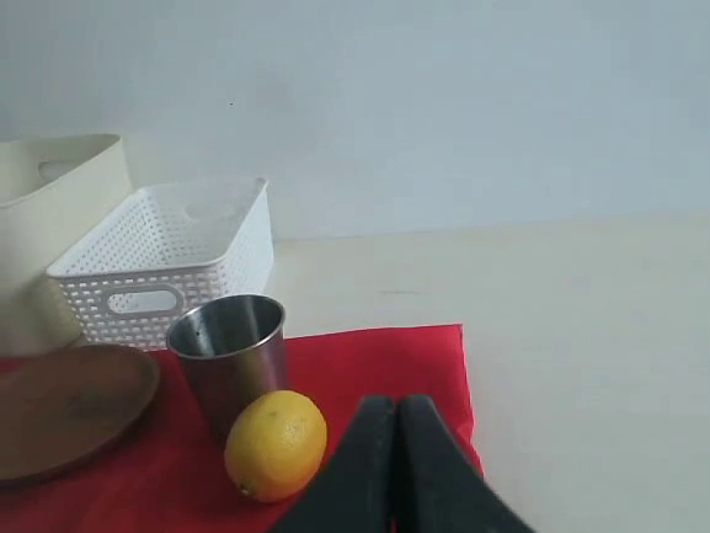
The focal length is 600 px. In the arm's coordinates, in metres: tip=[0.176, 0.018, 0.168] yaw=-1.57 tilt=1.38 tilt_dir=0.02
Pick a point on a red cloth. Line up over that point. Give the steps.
Red cloth: at (149, 517)
Spot straight below the gripper: below the picture
Offset right in the picture ≈ -0.164 m
Offset up in the picture ≈ 0.148 m
Picture right, in the arm's axes = (cos(yaw), sin(yaw)) = (cos(-1.57), sin(-1.57)) = (0.001, -1.000)
Picture up, in the arm's axes = (-sin(yaw), cos(yaw)) = (1.000, 0.001)
Move = offset right * picture right + offset up * picture up = -0.164 * (0.001, -1.000) + 0.148 * (1.000, 0.001) = (0.148, 0.164) m
New position = tip + move = (0.176, 0.018) + (0.148, 0.164) = (0.324, 0.182) m
Distance to move = sqrt(0.148^2 + 0.164^2) = 0.221 m
Lined up before moving (within 0.02 m)? 0.221 >= 0.02, so no
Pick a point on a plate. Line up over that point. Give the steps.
Plate: at (71, 400)
Spot straight below the gripper: below the picture
Offset right in the picture ≈ -0.259 m
Offset up in the picture ≈ 0.256 m
Picture right, in the arm's axes = (cos(yaw), sin(yaw)) = (cos(-1.57), sin(-1.57)) = (0.001, -1.000)
Picture up, in the arm's axes = (-sin(yaw), cos(yaw)) = (1.000, 0.001)
Move = offset right * picture right + offset up * picture up = -0.259 * (0.001, -1.000) + 0.256 * (1.000, 0.001) = (0.256, 0.259) m
New position = tip + move = (0.176, 0.018) + (0.256, 0.259) = (0.432, 0.277) m
Distance to move = sqrt(0.256^2 + 0.259^2) = 0.364 m
Lined up before moving (within 0.02 m)? 0.364 >= 0.02, so no
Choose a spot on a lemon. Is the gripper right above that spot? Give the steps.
Lemon: at (275, 448)
Spot straight below the gripper: below the picture
Offset right in the picture ≈ -0.082 m
Offset up in the picture ≈ 0.154 m
Picture right, in the arm's axes = (cos(yaw), sin(yaw)) = (cos(-1.57), sin(-1.57)) = (0.001, -1.000)
Picture up, in the arm's axes = (-sin(yaw), cos(yaw)) = (1.000, 0.001)
Move = offset right * picture right + offset up * picture up = -0.082 * (0.001, -1.000) + 0.154 * (1.000, 0.001) = (0.154, 0.082) m
New position = tip + move = (0.176, 0.018) + (0.154, 0.082) = (0.330, 0.100) m
Distance to move = sqrt(0.154^2 + 0.082^2) = 0.174 m
Lined up (within 0.02 m)? 0.174 >= 0.02, so no
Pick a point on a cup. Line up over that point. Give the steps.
Cup: at (228, 341)
Spot straight below the gripper: below the picture
Offset right in the picture ≈ -0.135 m
Offset up in the picture ≈ 0.266 m
Picture right, in the arm's axes = (cos(yaw), sin(yaw)) = (cos(-1.57), sin(-1.57)) = (0.001, -1.000)
Picture up, in the arm's axes = (-sin(yaw), cos(yaw)) = (1.000, 0.001)
Move = offset right * picture right + offset up * picture up = -0.135 * (0.001, -1.000) + 0.266 * (1.000, 0.001) = (0.266, 0.135) m
New position = tip + move = (0.176, 0.018) + (0.266, 0.135) = (0.442, 0.153) m
Distance to move = sqrt(0.266^2 + 0.135^2) = 0.298 m
Lined up before moving (within 0.02 m)? 0.298 >= 0.02, so no
